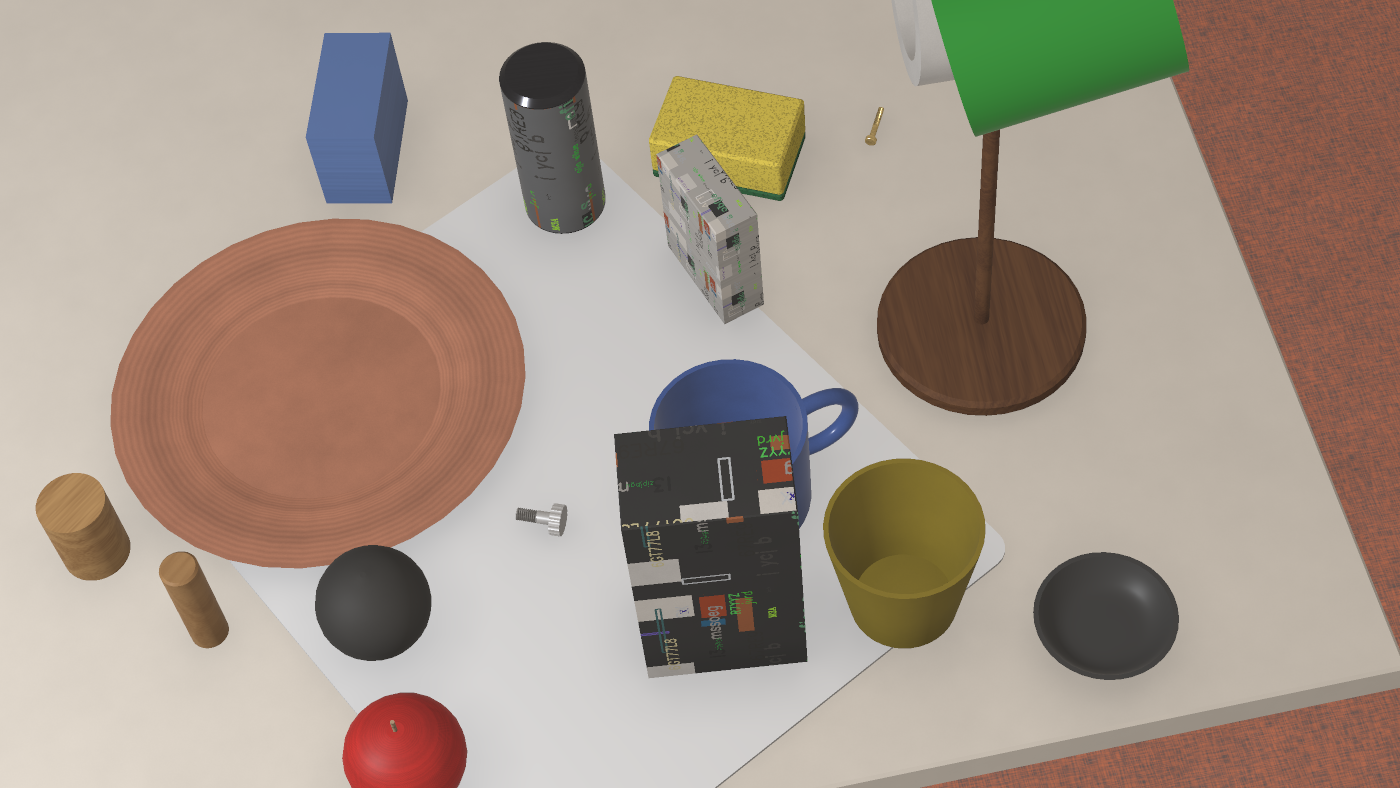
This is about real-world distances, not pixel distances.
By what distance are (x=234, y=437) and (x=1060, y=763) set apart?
994 mm

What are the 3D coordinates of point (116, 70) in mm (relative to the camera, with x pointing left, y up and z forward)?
(404, 224, 1688)

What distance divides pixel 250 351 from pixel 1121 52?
25.90 inches

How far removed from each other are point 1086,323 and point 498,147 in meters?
0.41

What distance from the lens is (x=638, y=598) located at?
4.336ft

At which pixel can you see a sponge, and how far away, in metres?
(735, 132), 1.573 metres

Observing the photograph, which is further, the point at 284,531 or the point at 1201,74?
the point at 1201,74

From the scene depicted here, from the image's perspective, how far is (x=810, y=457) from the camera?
1.48 metres

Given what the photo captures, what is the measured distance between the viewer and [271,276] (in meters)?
1.57

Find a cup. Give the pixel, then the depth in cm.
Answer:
(904,548), 142.7 cm

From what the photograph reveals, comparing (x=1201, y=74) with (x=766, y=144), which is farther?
(x=1201, y=74)

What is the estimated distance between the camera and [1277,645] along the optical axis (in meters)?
1.39

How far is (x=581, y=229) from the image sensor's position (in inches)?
62.11

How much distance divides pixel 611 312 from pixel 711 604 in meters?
0.28

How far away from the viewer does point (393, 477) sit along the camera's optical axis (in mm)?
1482

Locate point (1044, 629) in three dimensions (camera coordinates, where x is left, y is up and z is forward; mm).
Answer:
(-196, -134, 1389)

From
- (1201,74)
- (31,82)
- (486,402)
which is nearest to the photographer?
(486,402)

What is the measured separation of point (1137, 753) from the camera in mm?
2223

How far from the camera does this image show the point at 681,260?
1.56 metres
